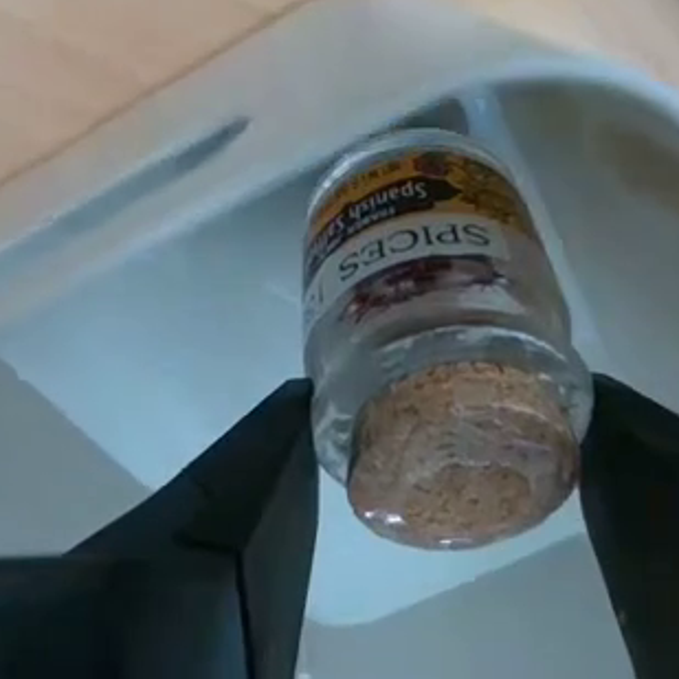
* **width of the tan-lidded jar seen at 440,359:** 36 millimetres
* **the tan-lidded jar seen at 440,359 end-to-end length:** 65 millimetres
* **the tan-lidded jar seen at 440,359 z-depth:** 87 millimetres
